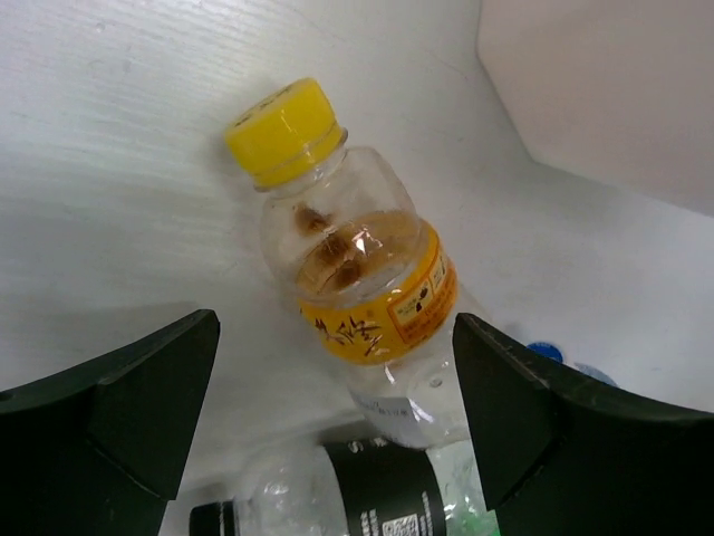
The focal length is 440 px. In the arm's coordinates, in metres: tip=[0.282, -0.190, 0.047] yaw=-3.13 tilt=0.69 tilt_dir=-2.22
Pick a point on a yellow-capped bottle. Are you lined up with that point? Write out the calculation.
Yellow-capped bottle: pixel (357, 279)
Going straight down, the gripper lands at: (332, 321)
Error right in the image ≈ 0.006 m
Error up in the image ≈ 0.017 m
Image right, in the arm's axes = (cos(yaw), sin(yaw)) = (cos(-3.13), sin(-3.13)) = (-1.000, -0.012)
Image up, in the arm's axes = (-sin(yaw), cos(yaw)) = (0.012, -1.000)
Move = error right × image right + error up × image up = 0.006 × (-1.000, -0.012) + 0.017 × (0.012, -1.000) = (-0.006, -0.017) m
New position = tip + move = (0.282, -0.190) + (-0.006, -0.017) = (0.276, -0.207) m
Length of the move = √((-0.006)² + (-0.017)²) = 0.018 m
Lined up (within 0.02 m)? 0.018 < 0.02, so yes
